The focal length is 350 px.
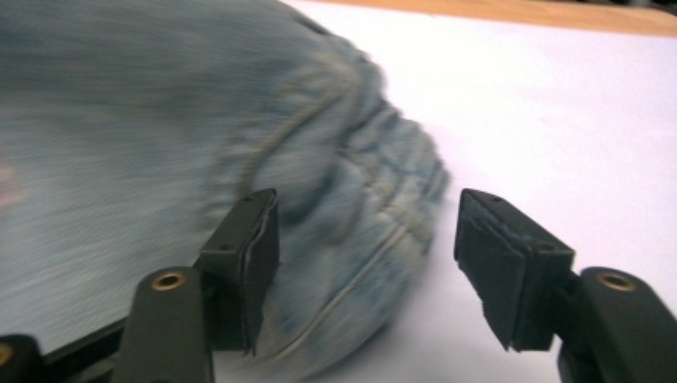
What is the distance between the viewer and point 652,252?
0.144 metres

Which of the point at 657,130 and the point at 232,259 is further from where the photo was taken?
the point at 657,130

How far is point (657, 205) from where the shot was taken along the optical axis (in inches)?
6.25

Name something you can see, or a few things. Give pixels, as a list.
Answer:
- denim [344,208]

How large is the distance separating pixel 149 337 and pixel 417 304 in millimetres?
104

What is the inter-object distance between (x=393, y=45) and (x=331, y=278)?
7.98 inches

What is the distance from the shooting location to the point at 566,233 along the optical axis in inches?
5.99

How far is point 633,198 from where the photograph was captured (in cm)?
16.2

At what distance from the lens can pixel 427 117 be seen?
20.6 centimetres

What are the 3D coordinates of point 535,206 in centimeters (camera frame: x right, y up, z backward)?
(9.3, -0.7, -16.2)

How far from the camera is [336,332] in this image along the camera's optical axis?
0.105 metres

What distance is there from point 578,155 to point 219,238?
188mm

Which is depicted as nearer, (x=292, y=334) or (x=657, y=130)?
(x=292, y=334)

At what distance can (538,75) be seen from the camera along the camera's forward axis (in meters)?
0.227

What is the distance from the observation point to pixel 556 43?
9.86 inches

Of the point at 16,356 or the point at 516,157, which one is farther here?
the point at 516,157

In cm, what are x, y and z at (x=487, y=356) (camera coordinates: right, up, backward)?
(5.3, -5.9, -12.3)

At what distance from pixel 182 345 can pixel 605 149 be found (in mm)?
217
